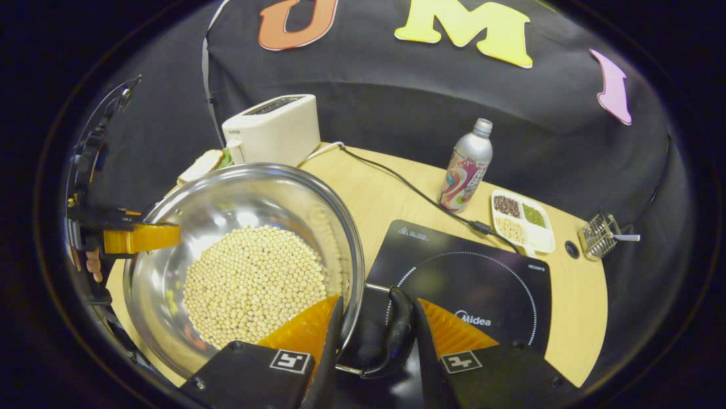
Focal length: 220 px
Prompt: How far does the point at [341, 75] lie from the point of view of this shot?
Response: 48.6 centimeters.

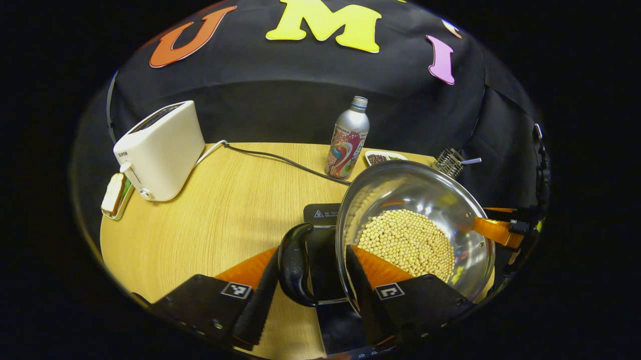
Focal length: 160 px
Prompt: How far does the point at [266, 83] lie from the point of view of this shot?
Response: 36.3 centimeters.

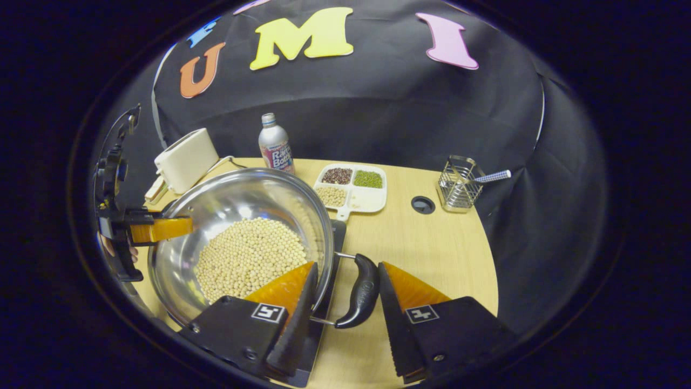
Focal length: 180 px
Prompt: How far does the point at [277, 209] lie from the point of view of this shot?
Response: 22.4 centimeters.

